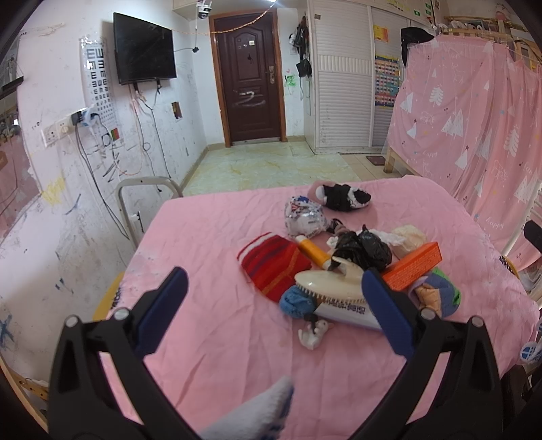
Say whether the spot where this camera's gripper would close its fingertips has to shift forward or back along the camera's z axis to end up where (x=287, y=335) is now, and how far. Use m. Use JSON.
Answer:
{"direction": "forward", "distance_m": 0.035}

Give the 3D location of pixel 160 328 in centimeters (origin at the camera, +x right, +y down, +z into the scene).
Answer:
(-4.8, 4.9, 6.9)

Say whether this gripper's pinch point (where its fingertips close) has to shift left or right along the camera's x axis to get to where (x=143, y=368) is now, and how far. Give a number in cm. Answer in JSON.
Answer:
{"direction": "left", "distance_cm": 3.8}

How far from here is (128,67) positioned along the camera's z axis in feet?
2.77

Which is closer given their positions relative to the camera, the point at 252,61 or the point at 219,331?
the point at 219,331

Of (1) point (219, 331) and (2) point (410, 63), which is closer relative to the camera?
(1) point (219, 331)

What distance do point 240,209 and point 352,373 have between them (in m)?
0.28

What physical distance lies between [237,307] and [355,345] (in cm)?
12.0

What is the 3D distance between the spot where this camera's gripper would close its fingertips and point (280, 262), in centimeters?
8.4

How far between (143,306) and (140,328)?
0.01 metres

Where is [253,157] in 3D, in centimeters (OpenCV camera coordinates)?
(-25.6, -70.2, 253.3)

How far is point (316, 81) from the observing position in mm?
1941

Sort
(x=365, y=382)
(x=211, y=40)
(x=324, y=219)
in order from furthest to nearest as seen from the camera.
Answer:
1. (x=211, y=40)
2. (x=324, y=219)
3. (x=365, y=382)

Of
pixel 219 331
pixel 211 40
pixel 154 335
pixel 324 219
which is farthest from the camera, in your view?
pixel 211 40

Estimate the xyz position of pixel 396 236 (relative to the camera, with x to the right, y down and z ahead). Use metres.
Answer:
(0.146, 0.027, 0.217)

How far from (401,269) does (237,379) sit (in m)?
0.18

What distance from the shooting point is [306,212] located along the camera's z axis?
274mm

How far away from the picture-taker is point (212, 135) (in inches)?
110.99

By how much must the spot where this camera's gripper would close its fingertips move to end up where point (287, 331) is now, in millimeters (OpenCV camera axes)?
(12, 73, 38)

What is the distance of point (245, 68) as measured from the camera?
91.50 inches

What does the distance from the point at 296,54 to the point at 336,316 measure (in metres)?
2.99

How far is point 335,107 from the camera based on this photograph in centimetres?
214.5

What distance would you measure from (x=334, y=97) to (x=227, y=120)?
4.996ft

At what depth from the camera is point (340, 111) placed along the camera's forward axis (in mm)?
2168

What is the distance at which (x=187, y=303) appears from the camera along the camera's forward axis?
195 mm

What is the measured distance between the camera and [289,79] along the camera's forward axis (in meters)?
2.40

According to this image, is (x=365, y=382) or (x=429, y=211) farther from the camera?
(x=429, y=211)
